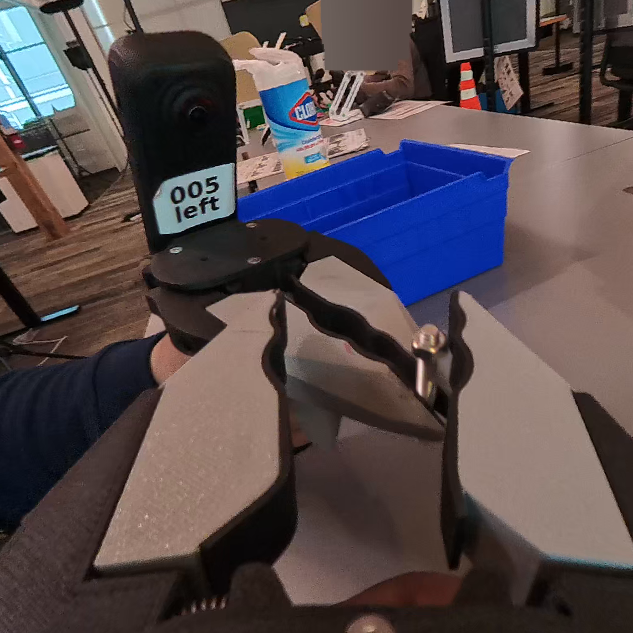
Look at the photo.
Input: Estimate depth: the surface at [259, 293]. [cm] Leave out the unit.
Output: 18.9
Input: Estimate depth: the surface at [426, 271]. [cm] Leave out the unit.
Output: 40.2
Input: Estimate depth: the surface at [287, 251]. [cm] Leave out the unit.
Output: 20.7
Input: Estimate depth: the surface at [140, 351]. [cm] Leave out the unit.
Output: 31.3
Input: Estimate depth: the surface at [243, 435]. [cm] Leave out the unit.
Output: 8.3
